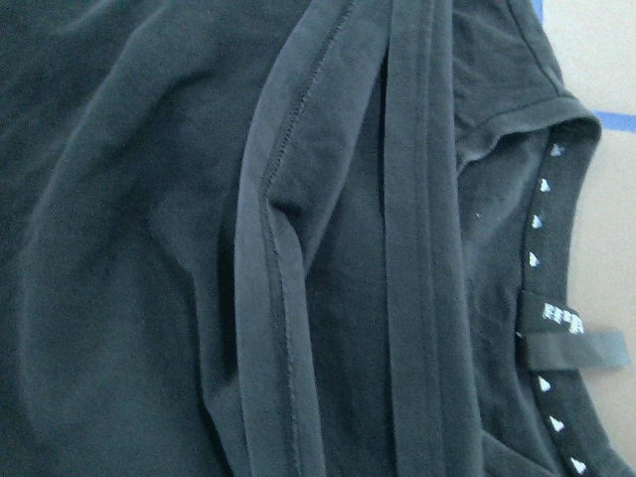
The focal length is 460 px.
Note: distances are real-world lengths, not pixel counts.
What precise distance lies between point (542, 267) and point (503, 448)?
0.082 m

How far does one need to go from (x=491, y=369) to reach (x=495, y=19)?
178mm

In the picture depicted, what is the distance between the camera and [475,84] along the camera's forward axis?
0.230 metres

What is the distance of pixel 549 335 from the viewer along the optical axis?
0.207 meters

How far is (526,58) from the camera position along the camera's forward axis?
0.235 meters

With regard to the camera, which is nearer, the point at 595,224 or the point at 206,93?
the point at 206,93

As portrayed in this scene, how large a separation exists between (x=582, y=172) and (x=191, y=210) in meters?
0.186

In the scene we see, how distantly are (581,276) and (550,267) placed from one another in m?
0.023

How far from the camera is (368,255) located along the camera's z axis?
19.4cm

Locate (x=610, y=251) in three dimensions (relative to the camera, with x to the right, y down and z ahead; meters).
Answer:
(0.144, 0.007, 0.227)

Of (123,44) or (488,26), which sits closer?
(123,44)

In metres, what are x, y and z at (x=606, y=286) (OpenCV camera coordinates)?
(0.140, 0.024, 0.223)

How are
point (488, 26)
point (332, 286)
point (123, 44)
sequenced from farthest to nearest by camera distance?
point (488, 26)
point (123, 44)
point (332, 286)

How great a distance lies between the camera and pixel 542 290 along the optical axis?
21.2 centimetres

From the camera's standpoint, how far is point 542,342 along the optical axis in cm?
20.7

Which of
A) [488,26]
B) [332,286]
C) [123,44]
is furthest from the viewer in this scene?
[488,26]

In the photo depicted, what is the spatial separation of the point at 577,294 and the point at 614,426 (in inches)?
2.38

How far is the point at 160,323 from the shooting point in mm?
185

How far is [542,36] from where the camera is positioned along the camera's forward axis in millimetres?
238

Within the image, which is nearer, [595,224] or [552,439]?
[552,439]

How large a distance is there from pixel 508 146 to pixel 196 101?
0.150 meters

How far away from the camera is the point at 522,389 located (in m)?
0.204

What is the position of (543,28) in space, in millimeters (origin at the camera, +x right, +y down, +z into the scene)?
(123, -115, 252)
